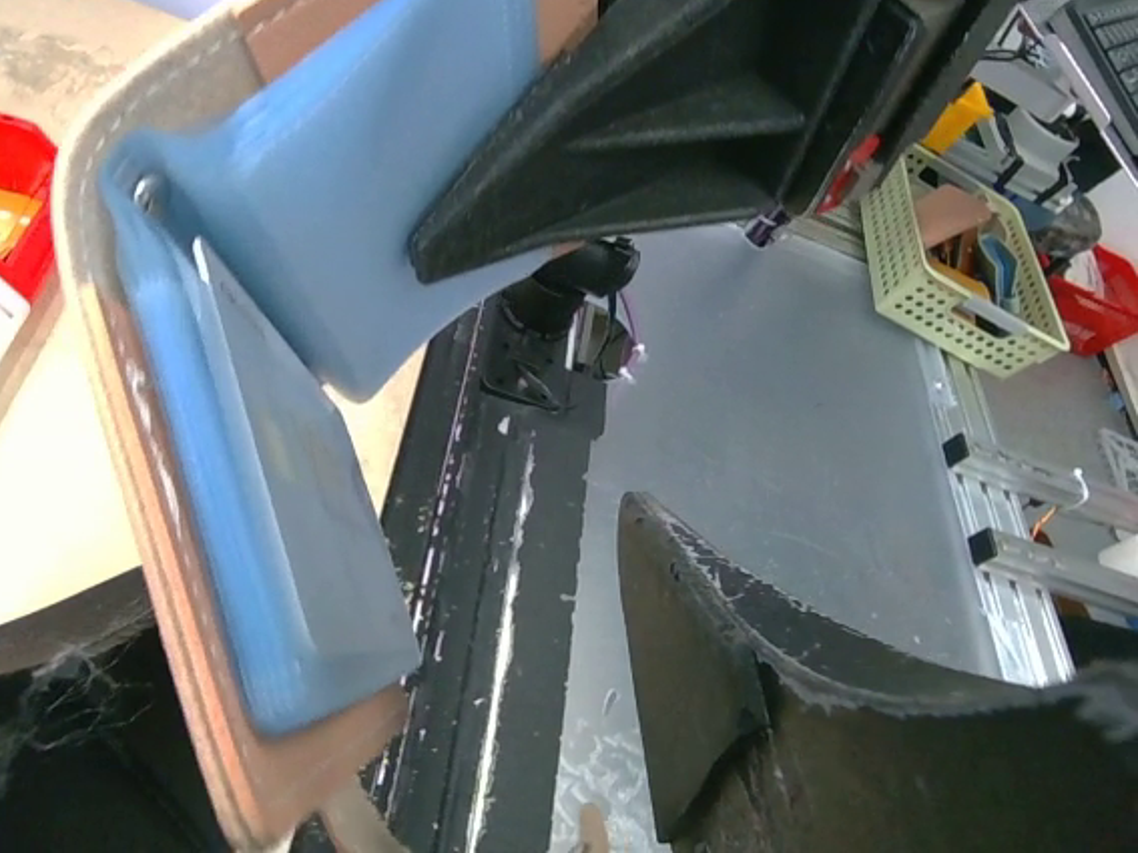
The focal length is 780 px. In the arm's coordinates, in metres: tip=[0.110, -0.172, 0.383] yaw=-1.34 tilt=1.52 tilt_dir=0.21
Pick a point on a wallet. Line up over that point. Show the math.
Wallet: pixel (247, 185)
Going straight down, the gripper lands at: (269, 837)
Gap right in the picture ≈ -0.047 m
Gap up in the picture ≈ 0.014 m
Picture right, in the arm's axes = (cos(yaw), sin(yaw)) = (cos(-1.34), sin(-1.34)) = (0.229, -0.973)
Picture up, in the arm's axes = (-sin(yaw), cos(yaw)) = (0.973, 0.229)
Move = gap right × picture right + gap up × picture up = -0.047 × (0.229, -0.973) + 0.014 × (0.973, 0.229) = (0.003, 0.049) m
Target = tip + move = (0.110, -0.172) + (0.003, 0.049) = (0.113, -0.123) m
Distance to move = √(0.003² + 0.049²) = 0.049 m
Lined up before moving (within 0.02 m)? 0.049 ≥ 0.02, so no
